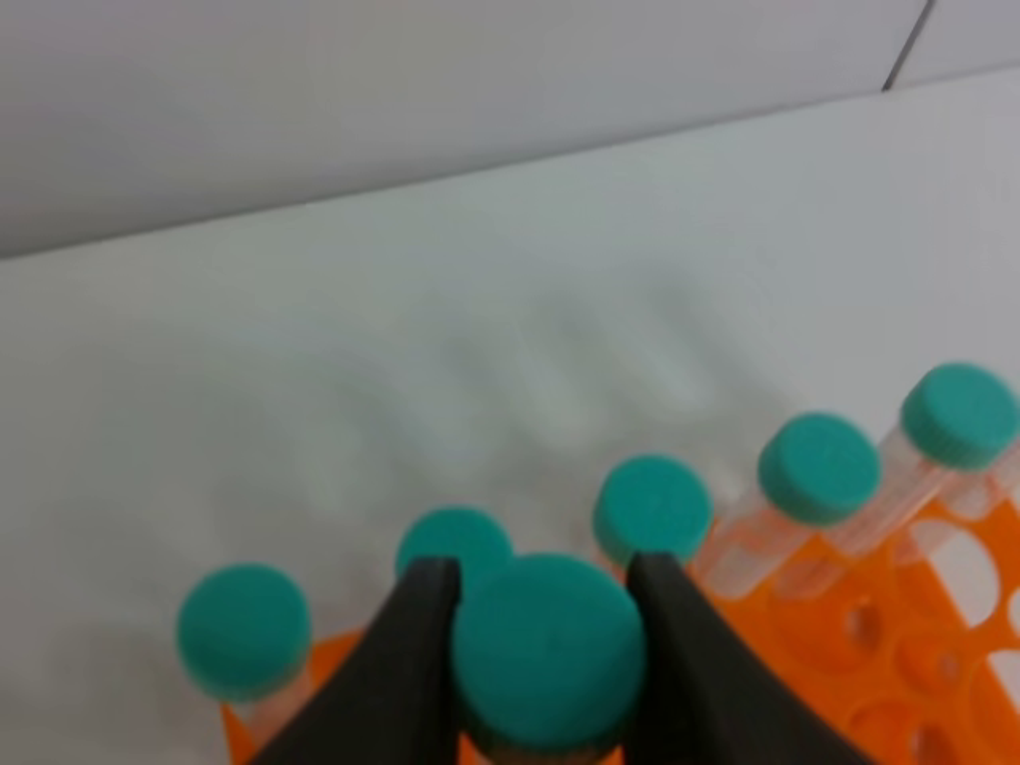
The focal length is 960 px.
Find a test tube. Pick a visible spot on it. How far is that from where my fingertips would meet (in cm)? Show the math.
Where the fingertips would meet: at (545, 622), depth ≈ 12.4 cm
Test tube: at (654, 506), depth ≈ 17.7 cm
Forward = object depth - fingertip depth = 17.7 - 12.4 = 5.3 cm
Right of the fingertips ≈ 2.1 cm
Down from the fingertips ≈ -0.8 cm
Distance = √(forward² + right² + down²) = √(5.3² + 2.1² + (-0.8)²) = 5.8 cm
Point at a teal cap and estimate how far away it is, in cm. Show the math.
Position in the image: (243, 620)
Edge pixels: (243, 564), (243, 700)
Apparent size = 700 - 564 = 136 px
Real size ≈ 2.0 cm
Depth = focal length × real size / apparent size = 960 × 2.0 / 136 = 14.1 cm
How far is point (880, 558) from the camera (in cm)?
25.0
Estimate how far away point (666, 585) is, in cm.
10.9
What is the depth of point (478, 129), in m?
0.350
